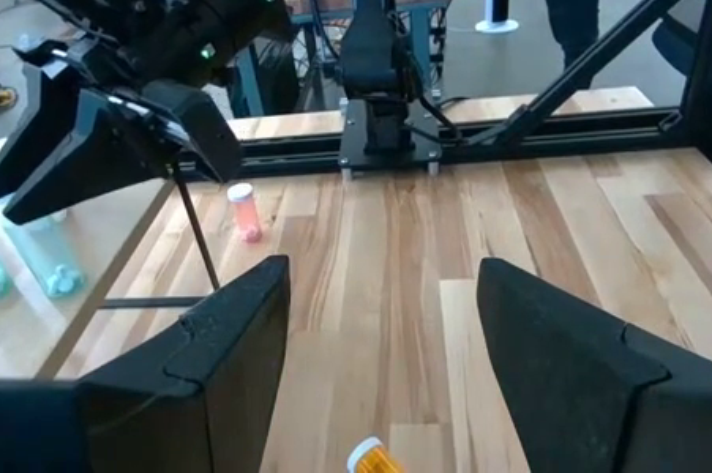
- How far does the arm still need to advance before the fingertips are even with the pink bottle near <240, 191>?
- 40.7 centimeters.
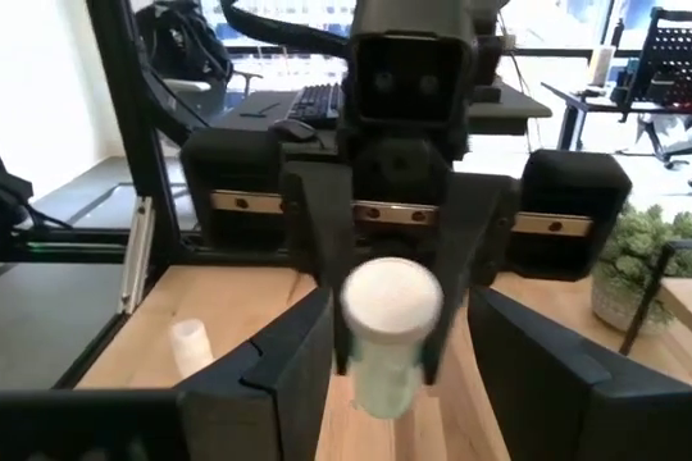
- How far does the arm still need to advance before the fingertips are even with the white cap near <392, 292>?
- 1.0 centimeters.
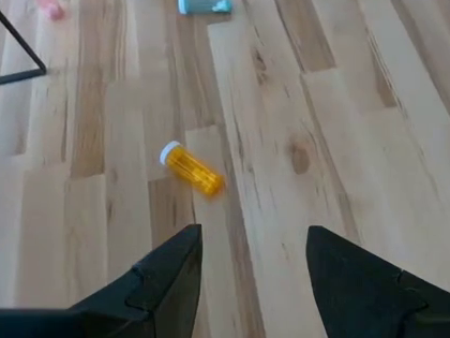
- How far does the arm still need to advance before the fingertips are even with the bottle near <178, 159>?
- 22.3 centimeters.
